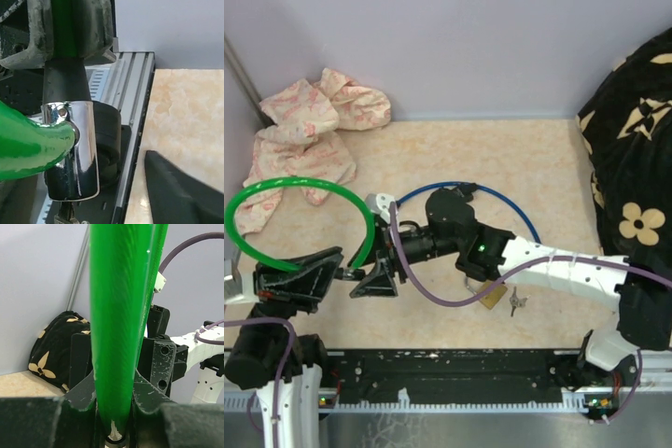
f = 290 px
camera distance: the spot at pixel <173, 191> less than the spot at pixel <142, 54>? yes
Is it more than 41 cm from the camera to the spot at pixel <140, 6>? yes
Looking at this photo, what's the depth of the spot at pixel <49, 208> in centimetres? 45.1
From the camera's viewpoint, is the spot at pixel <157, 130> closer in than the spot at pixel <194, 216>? no
